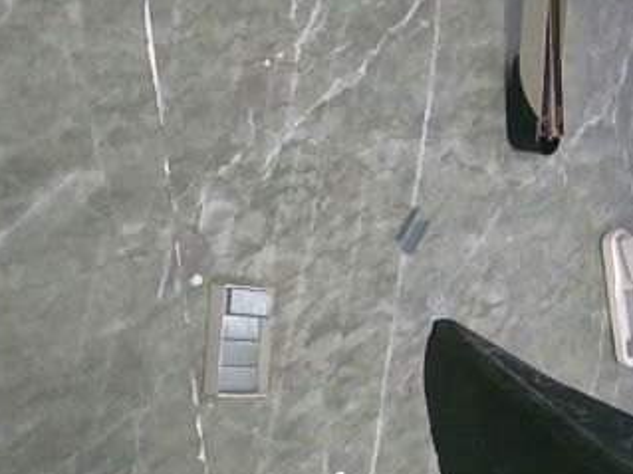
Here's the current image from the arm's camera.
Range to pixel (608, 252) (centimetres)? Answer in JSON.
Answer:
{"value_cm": 61.8}
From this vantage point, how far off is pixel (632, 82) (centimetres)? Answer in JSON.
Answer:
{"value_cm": 66.5}
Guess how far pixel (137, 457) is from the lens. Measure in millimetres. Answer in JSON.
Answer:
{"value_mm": 349}
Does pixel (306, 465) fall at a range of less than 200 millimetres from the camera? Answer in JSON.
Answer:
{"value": false}
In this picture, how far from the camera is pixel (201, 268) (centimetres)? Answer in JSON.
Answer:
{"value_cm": 37.6}
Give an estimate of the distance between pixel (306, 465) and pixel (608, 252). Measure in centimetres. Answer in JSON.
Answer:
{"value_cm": 32.3}
